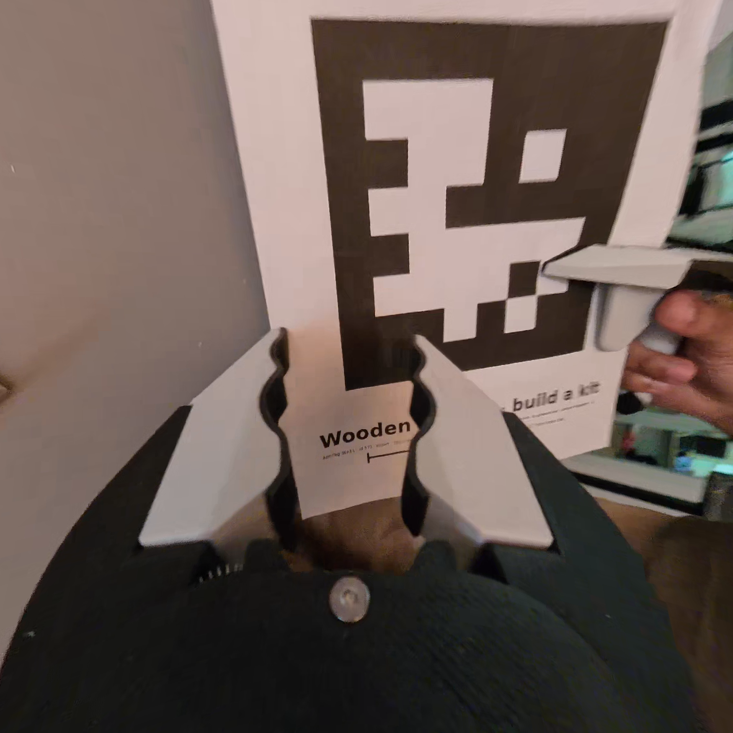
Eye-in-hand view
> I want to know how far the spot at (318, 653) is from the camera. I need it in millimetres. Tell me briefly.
The camera is 44 mm from the spot at (318, 653).
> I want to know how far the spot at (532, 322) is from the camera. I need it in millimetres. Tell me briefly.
The camera is 197 mm from the spot at (532, 322).
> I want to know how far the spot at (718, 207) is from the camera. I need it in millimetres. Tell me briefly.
The camera is 1745 mm from the spot at (718, 207).
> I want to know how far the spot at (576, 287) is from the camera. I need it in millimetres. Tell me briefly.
The camera is 197 mm from the spot at (576, 287).
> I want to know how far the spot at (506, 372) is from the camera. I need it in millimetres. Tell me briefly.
The camera is 204 mm from the spot at (506, 372).
